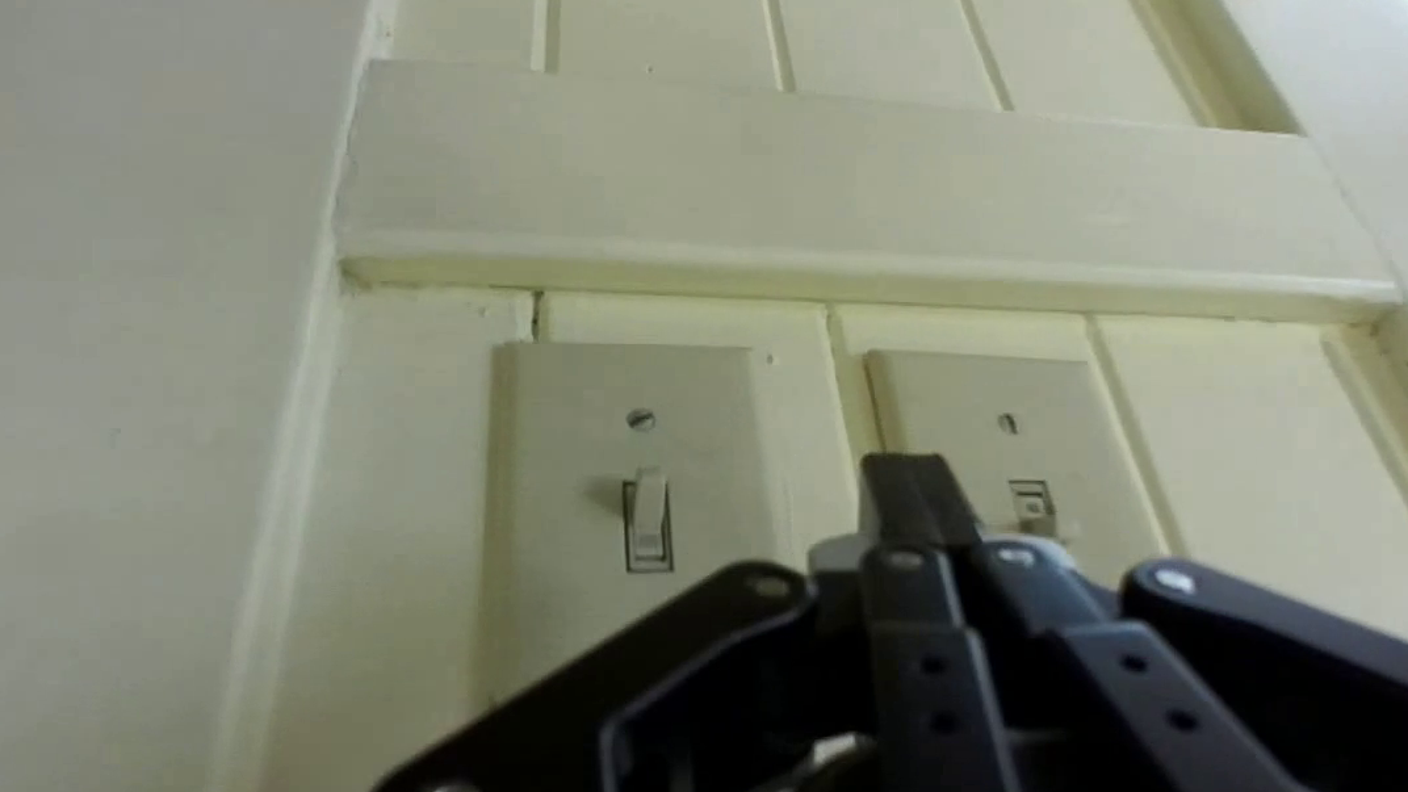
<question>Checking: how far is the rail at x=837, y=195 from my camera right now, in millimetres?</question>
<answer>The camera is 278 millimetres from the rail at x=837, y=195.</answer>
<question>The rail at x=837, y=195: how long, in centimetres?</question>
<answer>It measures roughly 30.7 centimetres.</answer>
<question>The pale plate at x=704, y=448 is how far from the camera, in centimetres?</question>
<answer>About 23.4 centimetres.</answer>
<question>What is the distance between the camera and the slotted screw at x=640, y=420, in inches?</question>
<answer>It's roughly 9.3 inches from the lens.</answer>
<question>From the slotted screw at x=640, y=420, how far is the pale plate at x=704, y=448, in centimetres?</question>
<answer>Looks like 1.7 centimetres.</answer>
